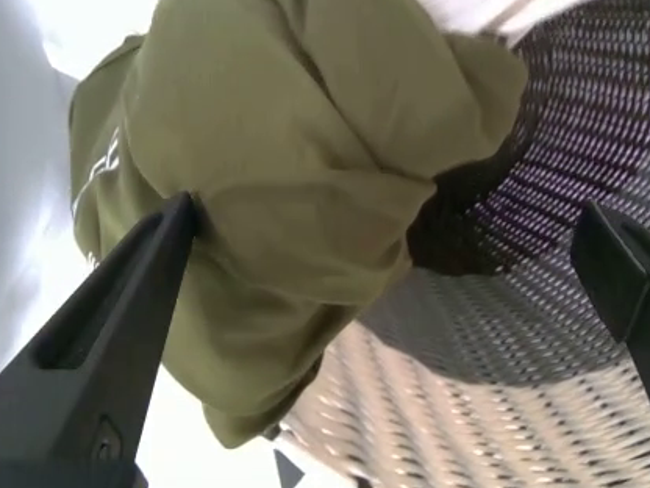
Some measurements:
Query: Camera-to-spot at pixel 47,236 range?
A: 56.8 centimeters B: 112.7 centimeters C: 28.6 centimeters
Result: A
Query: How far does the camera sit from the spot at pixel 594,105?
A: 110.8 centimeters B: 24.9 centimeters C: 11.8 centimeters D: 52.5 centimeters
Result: D
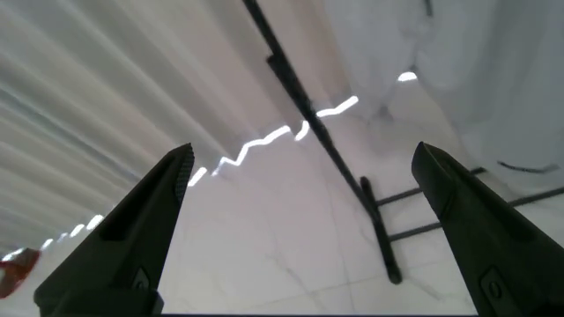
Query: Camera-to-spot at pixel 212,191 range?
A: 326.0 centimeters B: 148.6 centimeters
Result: B
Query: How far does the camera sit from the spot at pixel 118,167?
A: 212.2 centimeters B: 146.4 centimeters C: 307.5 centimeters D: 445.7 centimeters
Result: B
